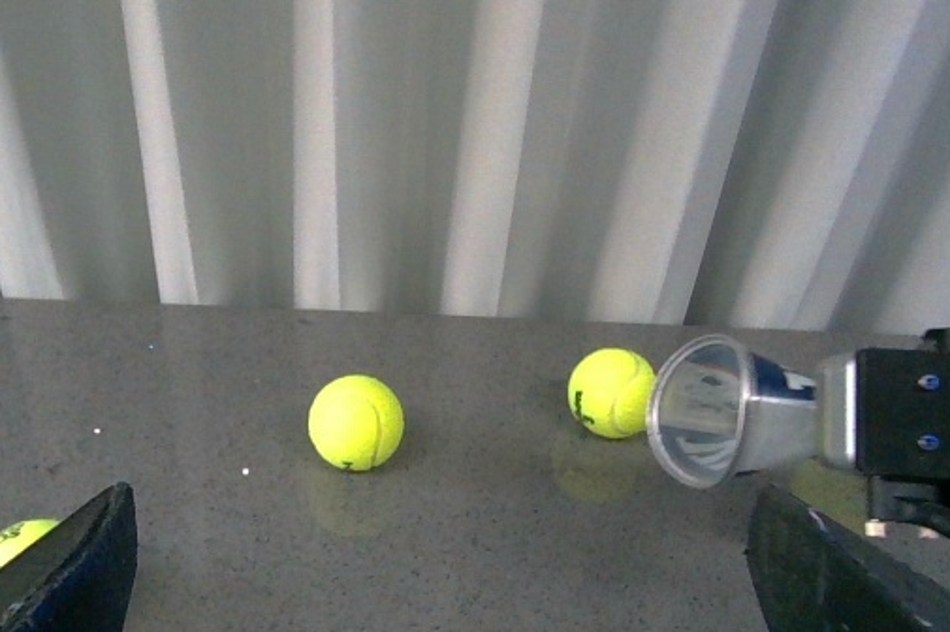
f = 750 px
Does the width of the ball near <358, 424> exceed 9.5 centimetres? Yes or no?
no
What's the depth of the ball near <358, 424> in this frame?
It's about 508 millimetres away.
